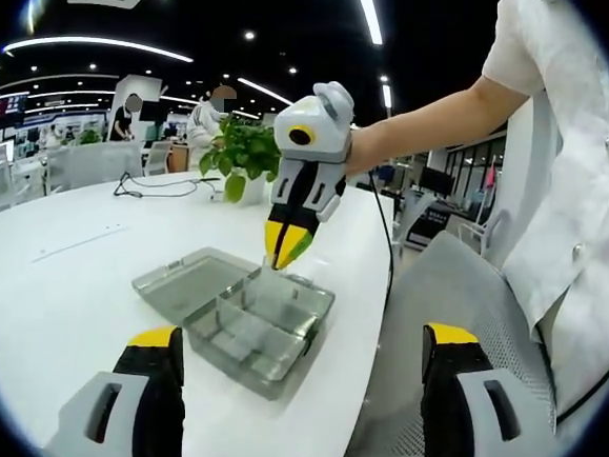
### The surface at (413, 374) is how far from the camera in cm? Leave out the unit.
19.0

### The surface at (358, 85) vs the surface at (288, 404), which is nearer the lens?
surface at (288, 404)

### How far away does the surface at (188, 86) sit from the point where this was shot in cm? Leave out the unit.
396.6

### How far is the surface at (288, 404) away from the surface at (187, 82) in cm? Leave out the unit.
579.4

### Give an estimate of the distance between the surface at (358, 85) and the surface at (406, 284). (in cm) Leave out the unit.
461.9

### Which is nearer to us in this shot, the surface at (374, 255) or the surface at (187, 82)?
surface at (374, 255)

